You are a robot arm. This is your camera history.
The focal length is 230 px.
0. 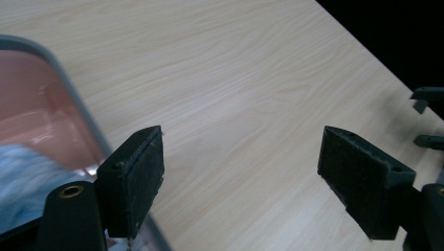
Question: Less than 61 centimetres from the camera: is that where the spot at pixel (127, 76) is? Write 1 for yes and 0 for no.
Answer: 1

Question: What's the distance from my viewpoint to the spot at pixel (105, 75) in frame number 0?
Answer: approx. 28 centimetres

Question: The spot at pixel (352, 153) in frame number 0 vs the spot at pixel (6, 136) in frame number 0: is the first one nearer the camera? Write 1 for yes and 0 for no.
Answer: 1

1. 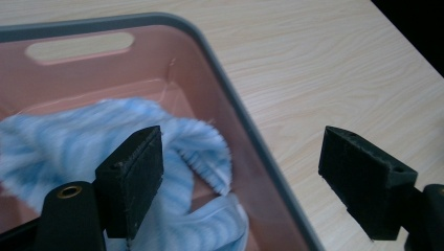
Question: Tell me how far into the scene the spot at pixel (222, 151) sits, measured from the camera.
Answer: approx. 20 centimetres

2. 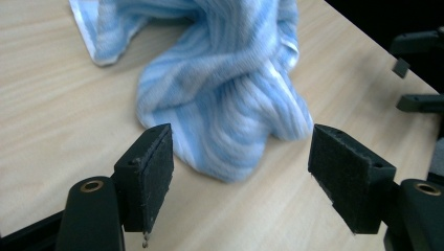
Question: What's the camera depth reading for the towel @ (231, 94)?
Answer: approx. 16 centimetres

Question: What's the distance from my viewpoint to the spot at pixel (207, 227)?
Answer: approx. 16 centimetres

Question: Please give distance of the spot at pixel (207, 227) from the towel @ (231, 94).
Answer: approx. 10 centimetres

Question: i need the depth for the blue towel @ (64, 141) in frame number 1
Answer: approx. 12 centimetres

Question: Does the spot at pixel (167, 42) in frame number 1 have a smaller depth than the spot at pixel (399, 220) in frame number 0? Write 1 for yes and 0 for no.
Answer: 0

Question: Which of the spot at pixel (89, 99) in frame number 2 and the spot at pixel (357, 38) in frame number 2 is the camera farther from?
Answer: the spot at pixel (357, 38) in frame number 2

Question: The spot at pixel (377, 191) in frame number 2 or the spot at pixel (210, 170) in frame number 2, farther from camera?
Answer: the spot at pixel (210, 170) in frame number 2

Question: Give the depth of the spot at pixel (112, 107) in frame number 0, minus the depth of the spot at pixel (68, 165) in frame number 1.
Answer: 14 centimetres

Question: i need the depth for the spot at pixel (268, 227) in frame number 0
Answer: approx. 25 centimetres

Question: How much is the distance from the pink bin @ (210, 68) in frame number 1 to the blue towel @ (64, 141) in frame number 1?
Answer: approx. 13 centimetres

